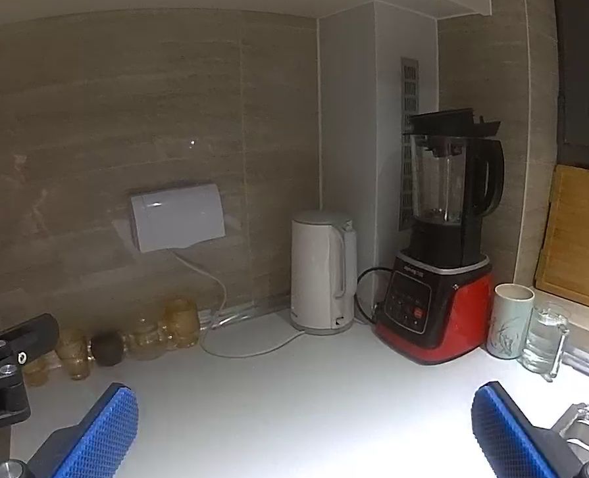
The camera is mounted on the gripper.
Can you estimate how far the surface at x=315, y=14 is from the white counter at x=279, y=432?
As the crow flies, the white counter at x=279, y=432 to the surface at x=315, y=14 is 882 millimetres.
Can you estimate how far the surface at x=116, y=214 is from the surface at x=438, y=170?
As the crow flies, the surface at x=438, y=170 to the surface at x=116, y=214 is 642 millimetres.
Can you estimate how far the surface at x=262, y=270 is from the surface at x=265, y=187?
As the crow flies, the surface at x=265, y=187 to the surface at x=262, y=270 is 202 millimetres.
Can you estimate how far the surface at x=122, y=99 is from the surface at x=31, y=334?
As the crow flies, the surface at x=31, y=334 to the surface at x=122, y=99 is 688 millimetres.
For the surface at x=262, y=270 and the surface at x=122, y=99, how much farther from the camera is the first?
The depth of the surface at x=262, y=270 minus the depth of the surface at x=122, y=99 comes out to 260 millimetres.
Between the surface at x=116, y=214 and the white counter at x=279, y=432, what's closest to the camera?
Of the white counter at x=279, y=432 and the surface at x=116, y=214, the one nearer the lens is the white counter at x=279, y=432.
